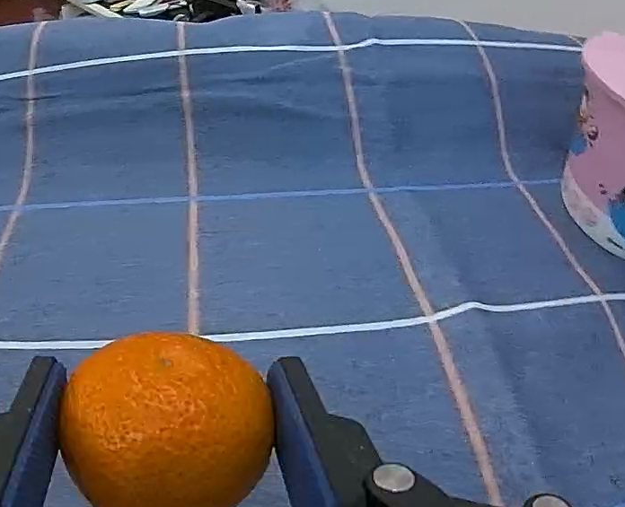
Depth of point [147, 445] from the viewer?
Answer:
9.1cm
Which is the more distant of point [104, 325] and point [17, 463]?
Answer:
point [104, 325]
Between point [460, 200] and point [125, 14], what's closest to the camera?
Answer:
point [460, 200]
